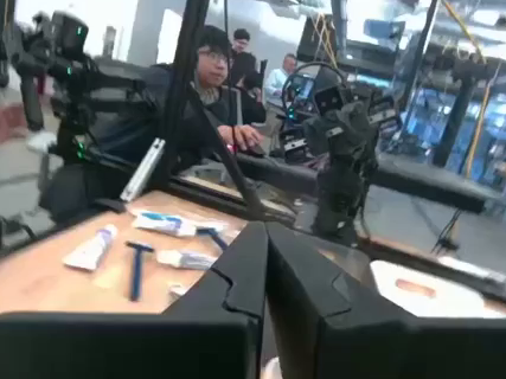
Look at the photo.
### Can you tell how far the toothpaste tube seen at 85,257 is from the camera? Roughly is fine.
Around 19 inches.

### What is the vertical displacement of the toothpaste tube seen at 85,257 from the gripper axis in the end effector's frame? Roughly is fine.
8 inches down.

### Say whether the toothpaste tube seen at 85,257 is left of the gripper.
Yes.

